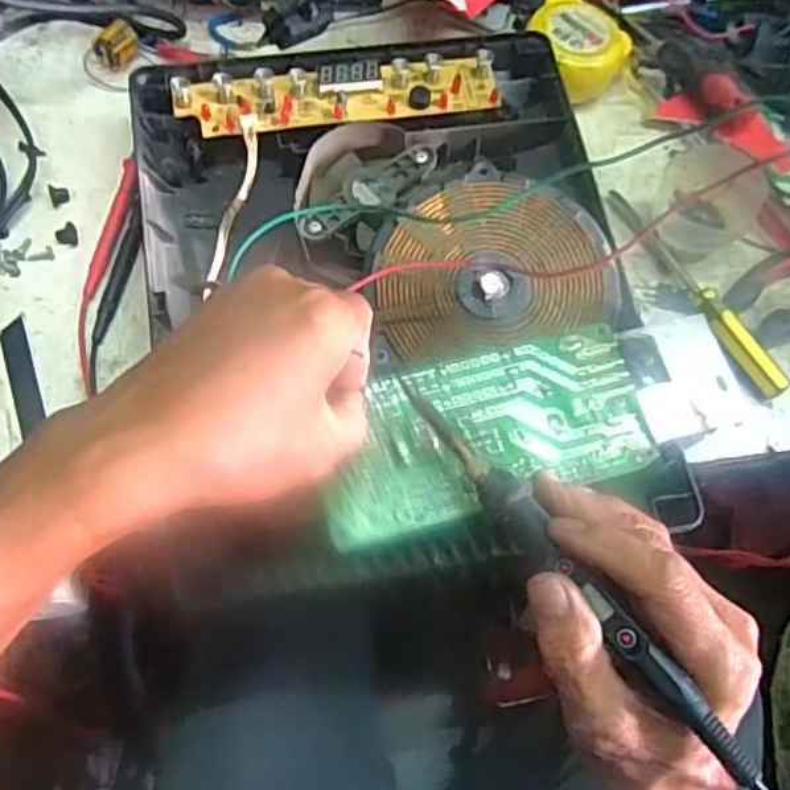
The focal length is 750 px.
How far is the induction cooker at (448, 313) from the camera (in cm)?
43.3
